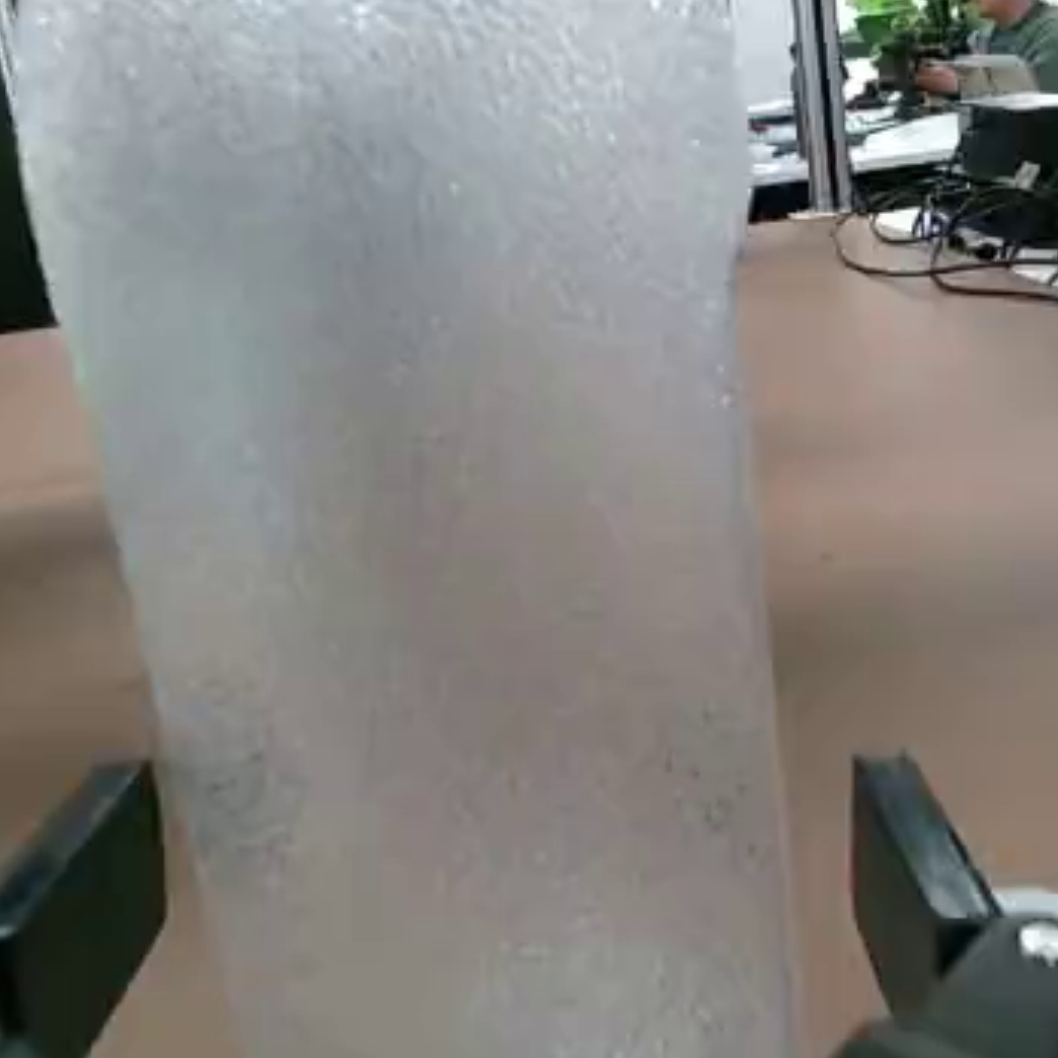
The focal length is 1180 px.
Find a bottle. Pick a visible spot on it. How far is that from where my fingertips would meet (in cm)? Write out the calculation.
Where the fingertips would meet: pixel (517, 776), depth ~ 15.6 cm
Bottle: pixel (384, 123), depth ~ 11.2 cm
Ahead = object depth - fingertip depth = 11.2 - 15.6 = -4.4 cm
Right of the fingertips ~ -1.0 cm
Down from the fingertips ~ -7.8 cm
Straight-line distance = sqrt(ahead**2 + right**2 + down**2) = sqrt((-4.4)**2 + (-1.0)**2 + (-7.8)**2) = 9.0 cm
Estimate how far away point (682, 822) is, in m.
0.138
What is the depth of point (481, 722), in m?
0.129
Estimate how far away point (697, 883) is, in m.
0.141
